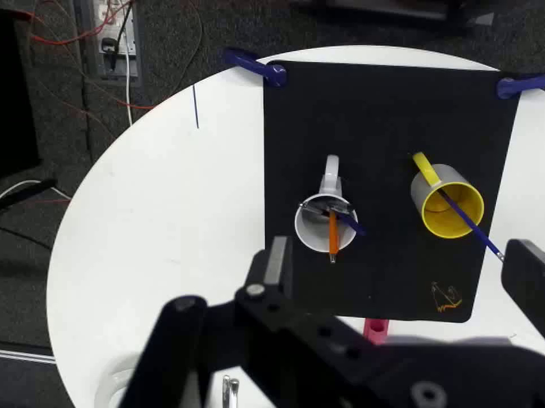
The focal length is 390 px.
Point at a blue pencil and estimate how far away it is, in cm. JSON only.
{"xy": [451, 202], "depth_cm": 55.4}
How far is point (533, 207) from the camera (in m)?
0.62
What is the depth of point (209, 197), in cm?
63.8
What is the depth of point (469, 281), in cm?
67.1
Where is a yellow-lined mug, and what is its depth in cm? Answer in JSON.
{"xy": [437, 176], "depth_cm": 51.8}
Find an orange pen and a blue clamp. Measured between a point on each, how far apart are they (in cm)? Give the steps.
Orange pen: pixel (332, 213), depth ≈ 56.5 cm
Blue clamp: pixel (238, 57), depth ≈ 54.4 cm
Offset across the image ≈ 25.6 cm
Depth offset = 56.5 − 54.4 = 2.1 cm
Total distance = √(offset across the image² + depth offset²) = √(25.6² + 2.1²) = 25.7 cm
